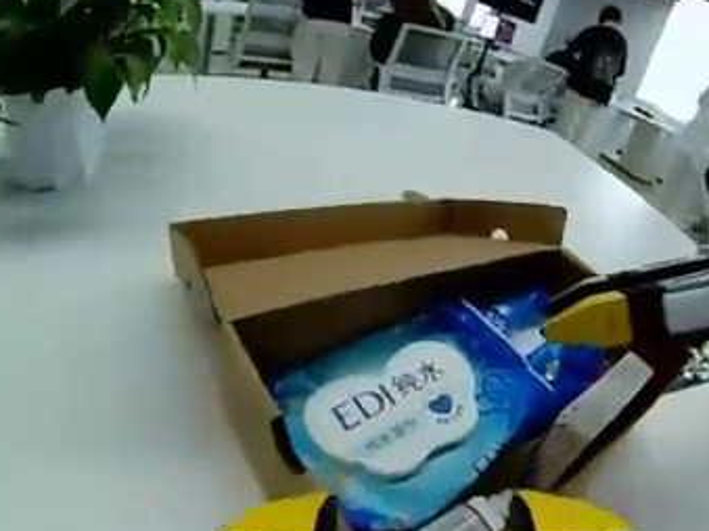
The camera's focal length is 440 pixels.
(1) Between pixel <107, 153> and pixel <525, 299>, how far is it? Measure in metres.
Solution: 0.561 metres.
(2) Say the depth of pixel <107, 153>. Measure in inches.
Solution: 21.2 inches.
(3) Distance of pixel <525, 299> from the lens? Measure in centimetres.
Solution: 32.4 centimetres.
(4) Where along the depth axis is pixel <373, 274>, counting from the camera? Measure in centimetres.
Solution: 28.7 centimetres.
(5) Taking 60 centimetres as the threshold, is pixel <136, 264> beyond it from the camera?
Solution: No.
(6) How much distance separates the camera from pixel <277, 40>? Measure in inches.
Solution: 110.5 inches.
